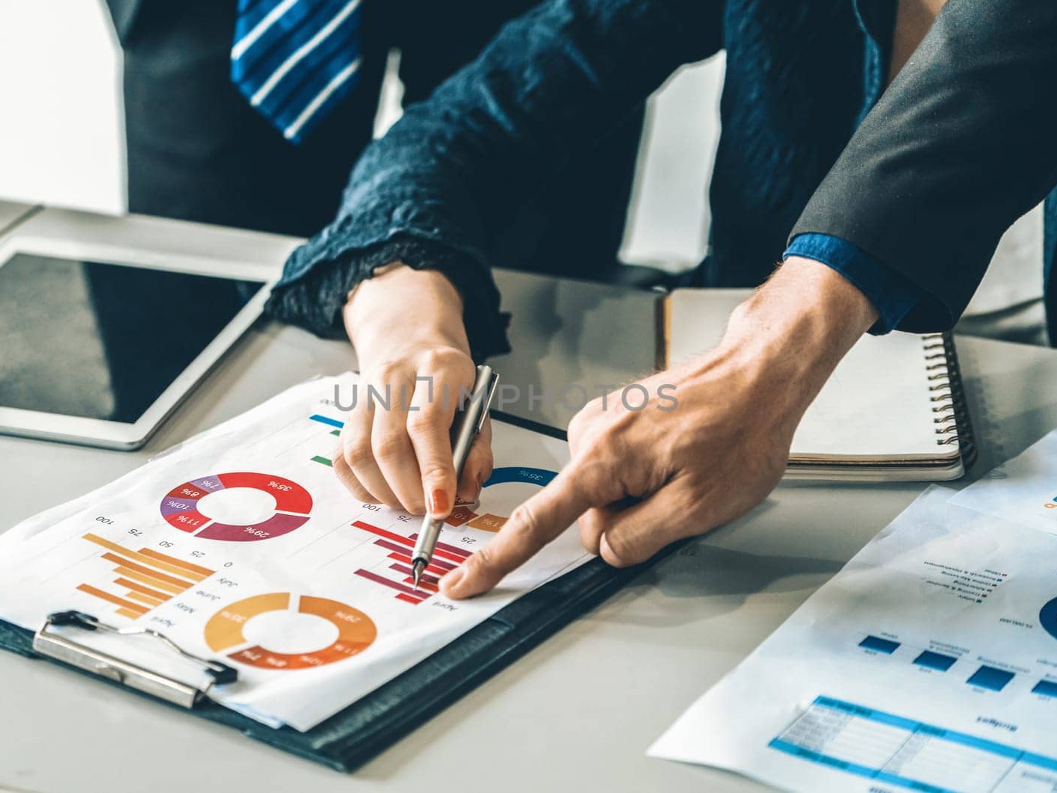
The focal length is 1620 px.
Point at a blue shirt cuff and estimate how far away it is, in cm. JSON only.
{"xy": [861, 276], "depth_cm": 80.6}
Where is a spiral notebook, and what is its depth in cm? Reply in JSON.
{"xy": [857, 398], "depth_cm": 89.5}
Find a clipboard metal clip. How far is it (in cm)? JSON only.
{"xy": [127, 667], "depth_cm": 67.8}
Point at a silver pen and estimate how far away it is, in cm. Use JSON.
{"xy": [461, 452], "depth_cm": 80.9}
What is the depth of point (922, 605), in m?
0.745
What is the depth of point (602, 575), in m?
0.764
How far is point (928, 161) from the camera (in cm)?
81.2
